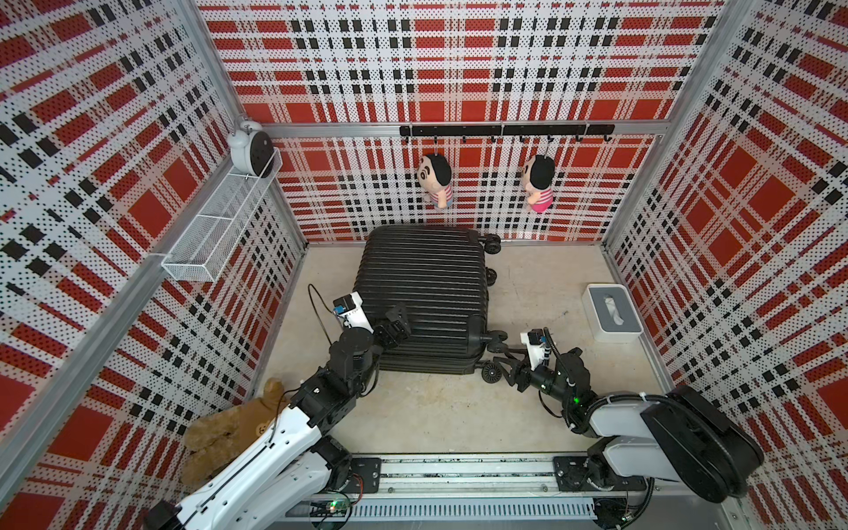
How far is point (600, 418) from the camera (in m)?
0.630
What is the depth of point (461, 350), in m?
0.764
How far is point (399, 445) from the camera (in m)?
0.797
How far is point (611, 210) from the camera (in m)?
1.179
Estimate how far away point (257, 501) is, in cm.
52.2
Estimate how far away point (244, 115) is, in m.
0.885
